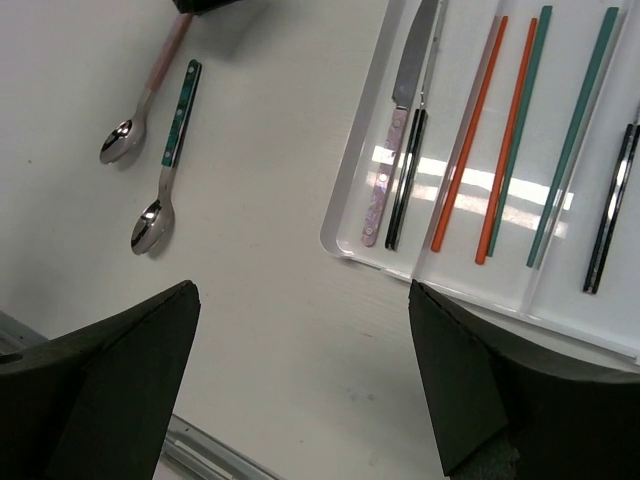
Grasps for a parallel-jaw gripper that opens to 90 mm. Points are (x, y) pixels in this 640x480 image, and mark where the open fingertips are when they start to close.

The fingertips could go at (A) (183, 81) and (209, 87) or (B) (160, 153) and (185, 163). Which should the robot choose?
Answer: B

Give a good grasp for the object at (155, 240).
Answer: [[160, 155], [184, 162]]

